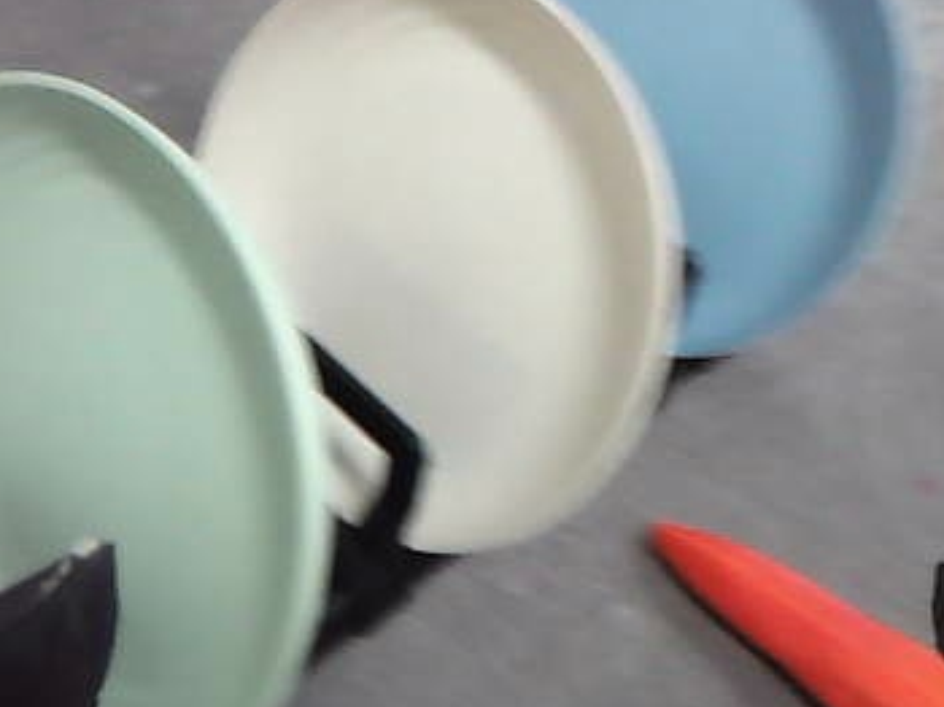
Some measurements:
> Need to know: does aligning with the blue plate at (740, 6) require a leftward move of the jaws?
No
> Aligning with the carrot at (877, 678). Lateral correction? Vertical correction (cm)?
11.8 to the right and 18.9 down
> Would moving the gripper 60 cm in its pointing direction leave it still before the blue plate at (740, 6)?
No
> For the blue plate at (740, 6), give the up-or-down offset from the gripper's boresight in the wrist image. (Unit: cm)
2.0 up
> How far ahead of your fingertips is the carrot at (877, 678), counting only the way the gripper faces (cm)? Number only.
23.9
